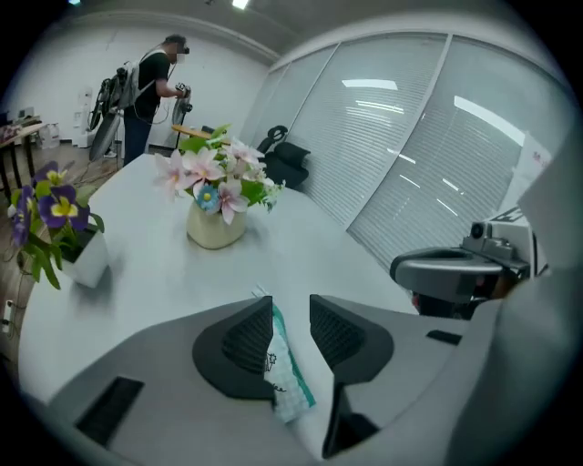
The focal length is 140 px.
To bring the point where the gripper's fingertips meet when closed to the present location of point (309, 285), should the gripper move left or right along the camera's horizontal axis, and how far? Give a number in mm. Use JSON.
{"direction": "right", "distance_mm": 34}

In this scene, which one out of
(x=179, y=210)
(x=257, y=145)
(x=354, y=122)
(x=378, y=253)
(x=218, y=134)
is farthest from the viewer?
(x=257, y=145)

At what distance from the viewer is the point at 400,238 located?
1.771 ft

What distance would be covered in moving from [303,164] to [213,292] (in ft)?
3.602

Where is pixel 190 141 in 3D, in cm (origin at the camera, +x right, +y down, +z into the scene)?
(-15.4, -13.8, 16.3)

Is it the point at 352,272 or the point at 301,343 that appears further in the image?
the point at 352,272

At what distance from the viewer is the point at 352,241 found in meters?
0.647

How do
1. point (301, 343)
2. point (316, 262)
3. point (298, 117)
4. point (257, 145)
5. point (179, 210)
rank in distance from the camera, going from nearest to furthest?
point (301, 343) → point (179, 210) → point (316, 262) → point (298, 117) → point (257, 145)

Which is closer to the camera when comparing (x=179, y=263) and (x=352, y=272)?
(x=179, y=263)

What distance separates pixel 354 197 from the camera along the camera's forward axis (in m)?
0.724

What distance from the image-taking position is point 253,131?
2.004 m

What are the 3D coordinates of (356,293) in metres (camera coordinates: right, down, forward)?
(0.182, 0.174, 0.337)

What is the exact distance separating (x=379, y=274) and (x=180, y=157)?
0.682 metres

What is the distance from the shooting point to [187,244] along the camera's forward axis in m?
0.227

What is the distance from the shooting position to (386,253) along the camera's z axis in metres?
0.584

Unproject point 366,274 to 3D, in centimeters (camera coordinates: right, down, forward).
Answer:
(27.6, 16.0, 44.8)

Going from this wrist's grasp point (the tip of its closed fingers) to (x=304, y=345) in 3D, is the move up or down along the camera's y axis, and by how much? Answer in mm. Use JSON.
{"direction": "down", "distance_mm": 128}

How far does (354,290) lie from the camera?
1.129 ft

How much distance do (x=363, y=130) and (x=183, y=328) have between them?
1.033 metres

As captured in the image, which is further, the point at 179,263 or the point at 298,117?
the point at 298,117

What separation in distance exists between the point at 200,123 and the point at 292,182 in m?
2.931

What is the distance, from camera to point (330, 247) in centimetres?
48.8

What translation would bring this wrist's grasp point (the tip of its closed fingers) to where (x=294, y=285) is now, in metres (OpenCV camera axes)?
(0.001, 0.061, 0.165)

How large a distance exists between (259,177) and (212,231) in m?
0.126

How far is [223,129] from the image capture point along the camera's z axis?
0.681 ft

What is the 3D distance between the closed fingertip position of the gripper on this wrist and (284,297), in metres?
0.151

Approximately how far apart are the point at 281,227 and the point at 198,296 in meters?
0.307
